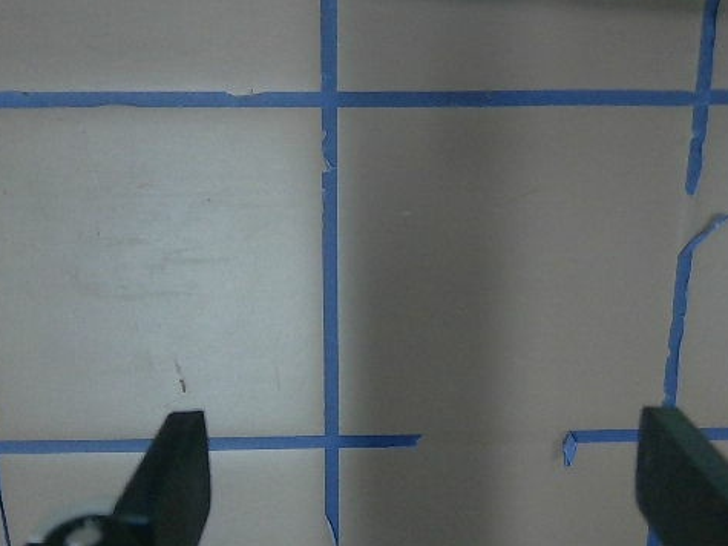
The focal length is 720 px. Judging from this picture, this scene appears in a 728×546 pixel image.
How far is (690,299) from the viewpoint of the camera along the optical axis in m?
0.49

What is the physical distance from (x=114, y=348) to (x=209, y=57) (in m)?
0.20

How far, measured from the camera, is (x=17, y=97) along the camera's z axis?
44.3 cm

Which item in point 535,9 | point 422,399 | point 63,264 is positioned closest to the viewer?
point 535,9

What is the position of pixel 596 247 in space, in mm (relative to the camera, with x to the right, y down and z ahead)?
(156, -17, 478)

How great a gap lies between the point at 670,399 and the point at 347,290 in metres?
0.24

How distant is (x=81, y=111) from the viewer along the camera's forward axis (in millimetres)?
445

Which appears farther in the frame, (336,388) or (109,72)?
(336,388)

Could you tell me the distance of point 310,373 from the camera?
49.6cm

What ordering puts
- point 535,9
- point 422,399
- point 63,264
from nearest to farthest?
point 535,9
point 63,264
point 422,399

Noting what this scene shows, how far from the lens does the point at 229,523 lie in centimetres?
52.5

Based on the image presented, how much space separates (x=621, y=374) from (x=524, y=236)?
0.405 feet

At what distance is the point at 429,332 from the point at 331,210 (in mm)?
107

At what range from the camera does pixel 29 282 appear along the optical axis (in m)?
0.47

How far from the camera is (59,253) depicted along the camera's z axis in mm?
468

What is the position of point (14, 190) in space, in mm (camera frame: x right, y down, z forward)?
(-223, -52, 457)

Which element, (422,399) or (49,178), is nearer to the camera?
(49,178)

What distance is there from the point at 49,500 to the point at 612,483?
0.41 meters

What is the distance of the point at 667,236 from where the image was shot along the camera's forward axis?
477 mm

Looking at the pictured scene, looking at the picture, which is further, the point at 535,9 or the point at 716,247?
the point at 716,247

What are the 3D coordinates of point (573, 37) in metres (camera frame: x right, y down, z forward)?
(0.131, -0.147, 0.442)

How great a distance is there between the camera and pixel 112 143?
451mm

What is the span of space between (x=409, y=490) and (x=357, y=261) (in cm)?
17.5
